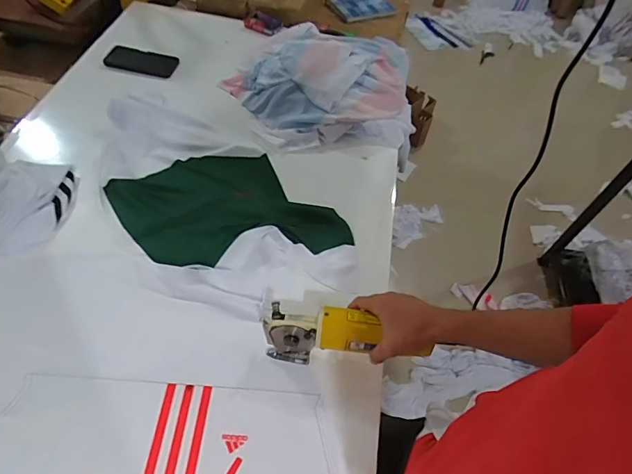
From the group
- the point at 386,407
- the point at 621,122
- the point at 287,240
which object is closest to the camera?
the point at 287,240

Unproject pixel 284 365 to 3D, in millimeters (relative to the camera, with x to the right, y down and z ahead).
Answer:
(-46, 192, 636)

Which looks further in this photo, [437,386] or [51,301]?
[437,386]

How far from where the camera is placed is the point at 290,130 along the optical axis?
927 millimetres

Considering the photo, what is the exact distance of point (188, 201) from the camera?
2.631 ft

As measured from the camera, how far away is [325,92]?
918 millimetres

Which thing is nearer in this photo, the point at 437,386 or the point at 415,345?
the point at 415,345

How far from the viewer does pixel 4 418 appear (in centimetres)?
56.8

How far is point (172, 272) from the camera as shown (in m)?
0.695

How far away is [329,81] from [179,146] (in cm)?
34.6

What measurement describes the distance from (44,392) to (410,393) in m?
1.115

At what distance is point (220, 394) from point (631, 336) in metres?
0.509

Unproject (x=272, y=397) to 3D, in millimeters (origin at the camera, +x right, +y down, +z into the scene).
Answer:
(-61, 231, 610)

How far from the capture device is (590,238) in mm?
1696

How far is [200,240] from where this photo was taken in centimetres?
75.7

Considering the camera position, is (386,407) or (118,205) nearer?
(118,205)

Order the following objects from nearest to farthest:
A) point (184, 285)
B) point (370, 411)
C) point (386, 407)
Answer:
point (370, 411) < point (184, 285) < point (386, 407)

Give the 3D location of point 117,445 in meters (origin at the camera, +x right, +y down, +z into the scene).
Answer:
(-0.264, 0.277, 0.570)

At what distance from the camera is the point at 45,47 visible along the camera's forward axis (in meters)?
1.347

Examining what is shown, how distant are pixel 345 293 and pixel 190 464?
338 mm

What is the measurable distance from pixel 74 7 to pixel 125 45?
369 millimetres

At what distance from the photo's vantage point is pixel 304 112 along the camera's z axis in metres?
0.925

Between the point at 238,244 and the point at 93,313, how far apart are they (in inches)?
9.85
